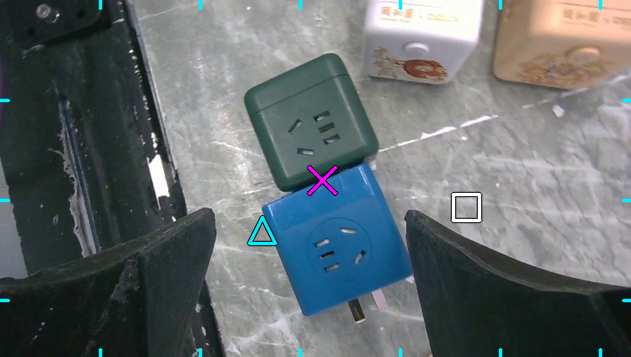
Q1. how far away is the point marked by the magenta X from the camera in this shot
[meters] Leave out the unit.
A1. 0.165

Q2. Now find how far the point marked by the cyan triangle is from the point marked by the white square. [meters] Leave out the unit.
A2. 0.135

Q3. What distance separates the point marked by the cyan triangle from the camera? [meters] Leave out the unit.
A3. 0.220

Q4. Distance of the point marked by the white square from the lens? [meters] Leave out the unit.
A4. 0.207

